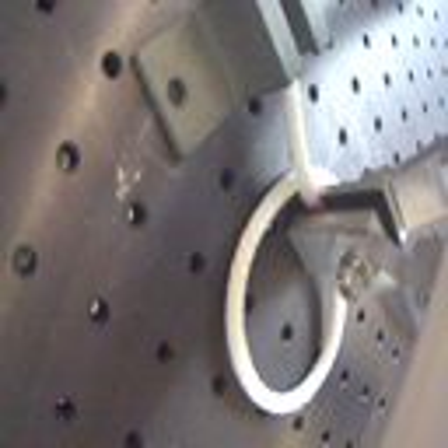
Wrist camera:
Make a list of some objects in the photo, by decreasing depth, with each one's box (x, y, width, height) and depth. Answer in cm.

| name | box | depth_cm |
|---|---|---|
| white cable loop | [224, 130, 122, 286] | 12.9 |
| grey metal bracket | [133, 0, 196, 158] | 11.7 |
| metal screw | [14, 245, 24, 31] | 9.9 |

